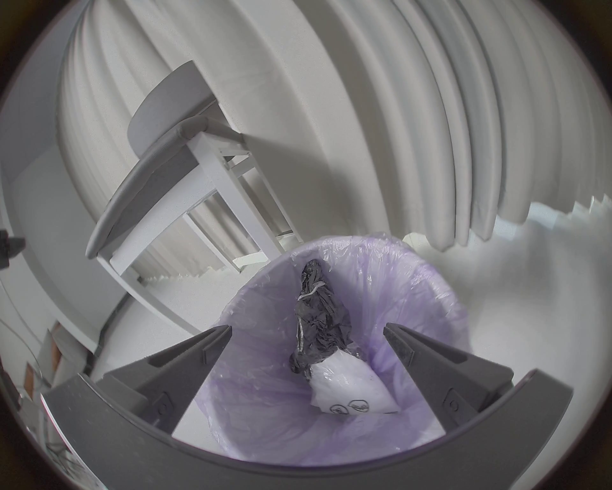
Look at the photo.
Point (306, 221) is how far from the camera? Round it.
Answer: 45 cm.
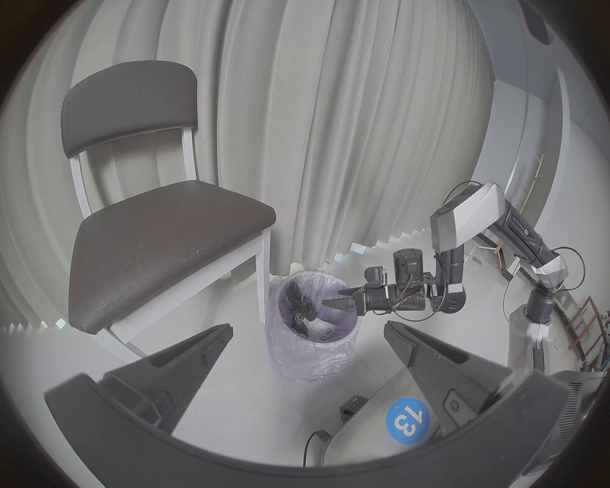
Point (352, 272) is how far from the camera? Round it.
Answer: 89 cm.
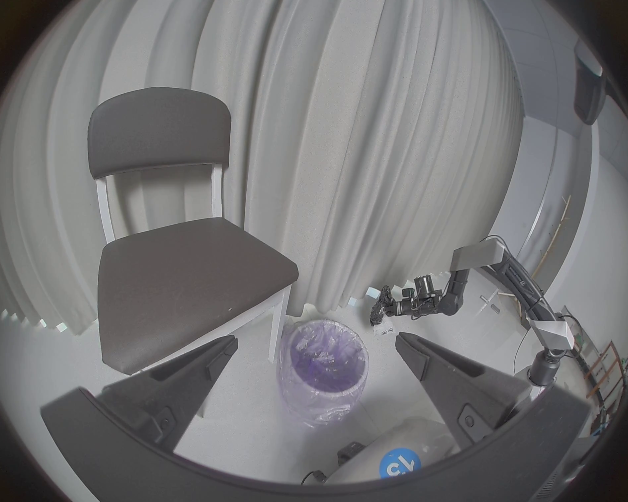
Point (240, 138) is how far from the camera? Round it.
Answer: 40 cm.
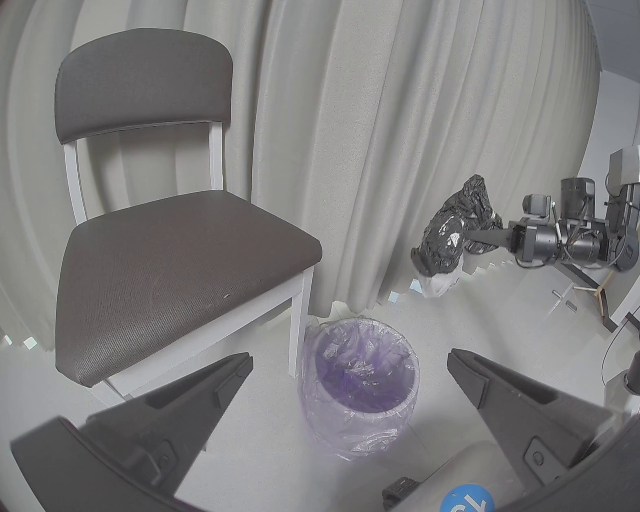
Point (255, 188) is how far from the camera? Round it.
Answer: 44 cm.
